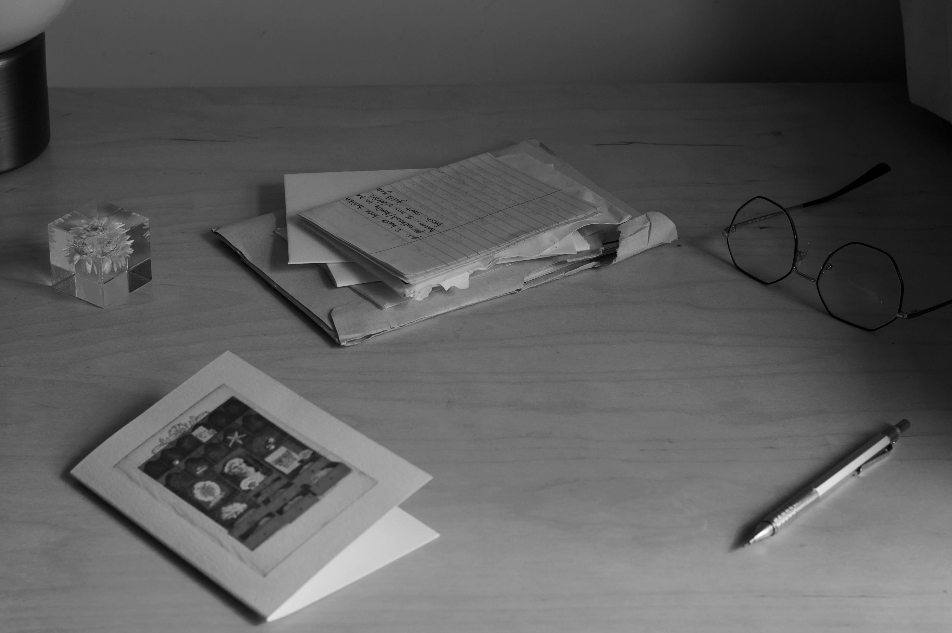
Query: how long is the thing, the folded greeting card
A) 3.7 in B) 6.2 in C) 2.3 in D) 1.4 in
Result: B
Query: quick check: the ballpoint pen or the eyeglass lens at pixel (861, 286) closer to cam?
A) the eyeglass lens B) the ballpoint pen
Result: B
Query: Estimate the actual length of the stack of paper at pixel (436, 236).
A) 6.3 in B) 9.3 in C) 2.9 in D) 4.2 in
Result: B
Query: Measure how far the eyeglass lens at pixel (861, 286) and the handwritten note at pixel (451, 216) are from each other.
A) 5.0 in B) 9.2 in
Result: B
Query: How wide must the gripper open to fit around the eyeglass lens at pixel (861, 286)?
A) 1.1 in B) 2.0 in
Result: B
